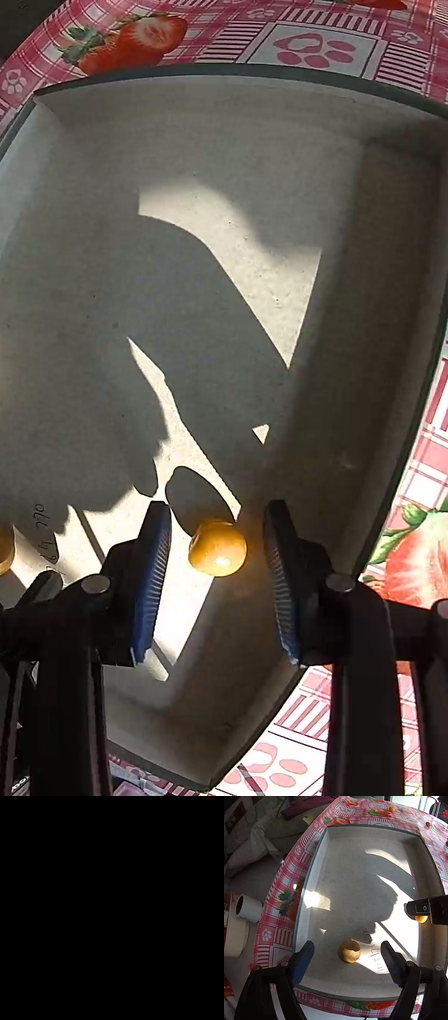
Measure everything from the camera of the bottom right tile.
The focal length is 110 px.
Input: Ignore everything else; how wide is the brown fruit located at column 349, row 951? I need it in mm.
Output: 27 mm
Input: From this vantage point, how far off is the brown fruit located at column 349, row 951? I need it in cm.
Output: 11.3 cm
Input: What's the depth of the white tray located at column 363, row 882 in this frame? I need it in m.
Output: 0.162 m
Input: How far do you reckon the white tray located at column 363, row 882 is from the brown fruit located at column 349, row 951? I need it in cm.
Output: 10.7 cm
